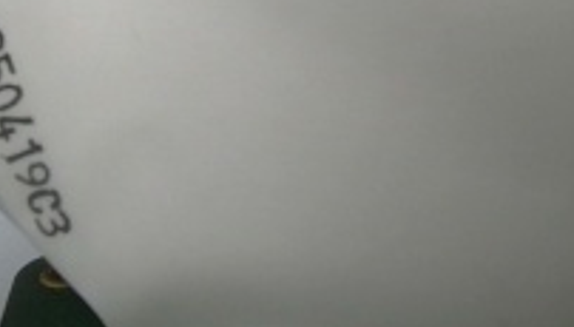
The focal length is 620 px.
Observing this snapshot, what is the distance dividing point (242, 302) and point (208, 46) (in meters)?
0.027

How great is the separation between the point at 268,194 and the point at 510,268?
0.022m

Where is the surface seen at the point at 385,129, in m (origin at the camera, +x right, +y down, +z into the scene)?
(0.009, -0.003, 0.056)

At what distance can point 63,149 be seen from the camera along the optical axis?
0.217 ft

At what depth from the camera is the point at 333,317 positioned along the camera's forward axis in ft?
0.204

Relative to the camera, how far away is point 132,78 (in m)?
0.062

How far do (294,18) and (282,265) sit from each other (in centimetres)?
2.4

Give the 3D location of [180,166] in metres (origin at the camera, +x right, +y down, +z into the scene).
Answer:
(-0.011, 0.000, 0.063)

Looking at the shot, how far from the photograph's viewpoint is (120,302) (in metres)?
0.070

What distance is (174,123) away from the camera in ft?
0.203

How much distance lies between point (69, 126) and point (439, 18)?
0.129 ft

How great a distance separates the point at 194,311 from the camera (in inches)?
2.66

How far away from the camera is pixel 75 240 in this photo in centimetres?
6.9

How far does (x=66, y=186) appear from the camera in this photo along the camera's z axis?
0.221ft

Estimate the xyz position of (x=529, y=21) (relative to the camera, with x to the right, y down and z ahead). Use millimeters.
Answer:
(19, -11, 51)

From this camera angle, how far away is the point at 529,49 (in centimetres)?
5.2

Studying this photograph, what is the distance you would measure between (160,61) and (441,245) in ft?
0.105

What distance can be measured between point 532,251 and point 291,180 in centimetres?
2.2
